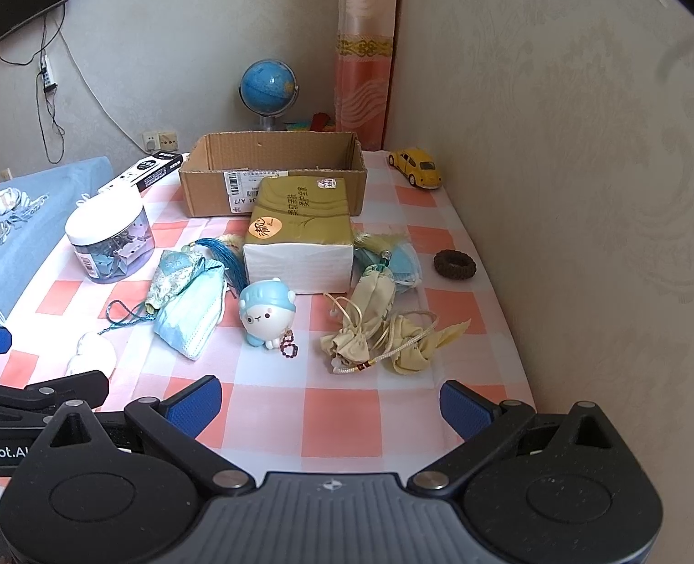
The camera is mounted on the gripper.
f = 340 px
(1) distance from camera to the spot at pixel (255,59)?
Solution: 1.092 m
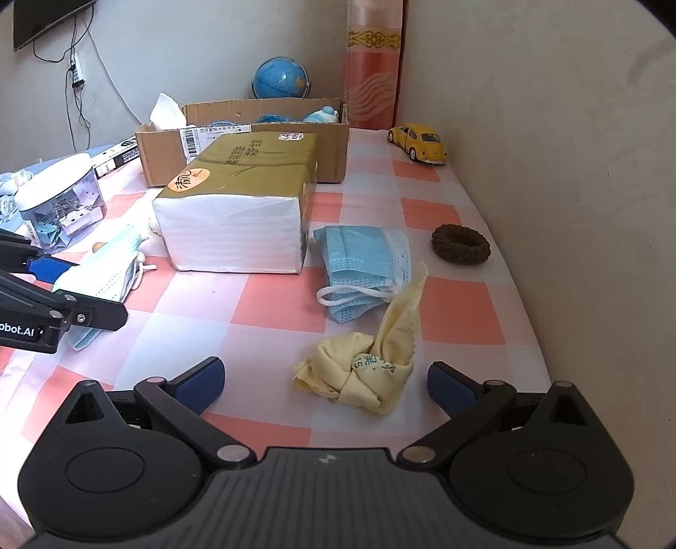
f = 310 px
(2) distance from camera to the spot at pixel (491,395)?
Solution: 0.077 m
